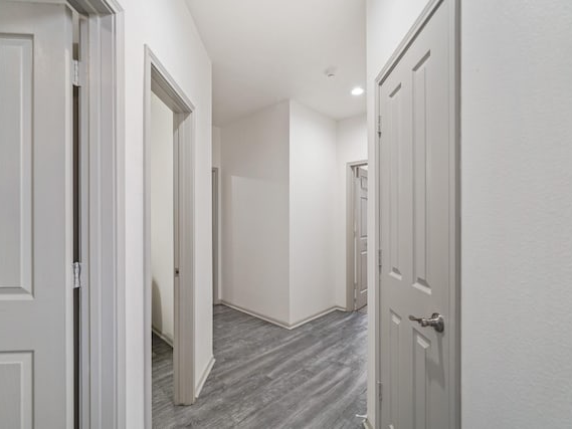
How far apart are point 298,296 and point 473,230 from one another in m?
2.75

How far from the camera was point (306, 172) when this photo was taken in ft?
11.4

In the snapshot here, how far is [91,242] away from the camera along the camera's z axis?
98 centimetres

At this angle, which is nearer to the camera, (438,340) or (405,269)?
(438,340)

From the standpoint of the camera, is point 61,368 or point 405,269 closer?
point 61,368

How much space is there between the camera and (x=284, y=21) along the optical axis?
1.98 metres

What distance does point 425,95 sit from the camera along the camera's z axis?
42.0 inches

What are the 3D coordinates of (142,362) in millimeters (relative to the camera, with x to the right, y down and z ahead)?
(-660, 677, 1212)

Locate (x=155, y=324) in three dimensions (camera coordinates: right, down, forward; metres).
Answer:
(-1.43, 1.20, 2.89)

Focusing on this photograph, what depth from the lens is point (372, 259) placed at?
5.34 ft

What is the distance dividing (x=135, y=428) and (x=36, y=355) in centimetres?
53

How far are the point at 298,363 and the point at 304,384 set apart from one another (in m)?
0.32

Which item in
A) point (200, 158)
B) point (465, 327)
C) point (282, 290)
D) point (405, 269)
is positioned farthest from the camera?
point (282, 290)

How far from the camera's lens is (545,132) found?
0.54m

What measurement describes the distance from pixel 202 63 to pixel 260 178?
62.4 inches

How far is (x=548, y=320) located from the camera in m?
0.54

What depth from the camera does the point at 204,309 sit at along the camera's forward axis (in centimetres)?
222

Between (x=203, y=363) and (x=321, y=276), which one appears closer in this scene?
(x=203, y=363)

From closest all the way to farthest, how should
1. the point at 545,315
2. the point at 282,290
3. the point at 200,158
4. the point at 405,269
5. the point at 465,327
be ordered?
the point at 545,315 < the point at 465,327 < the point at 405,269 < the point at 200,158 < the point at 282,290

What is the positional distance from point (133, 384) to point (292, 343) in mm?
1968

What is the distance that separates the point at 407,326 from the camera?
123 centimetres

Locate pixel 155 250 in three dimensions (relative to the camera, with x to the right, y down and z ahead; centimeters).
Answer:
(-141, 39, 284)

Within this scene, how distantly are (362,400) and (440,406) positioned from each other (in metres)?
1.18
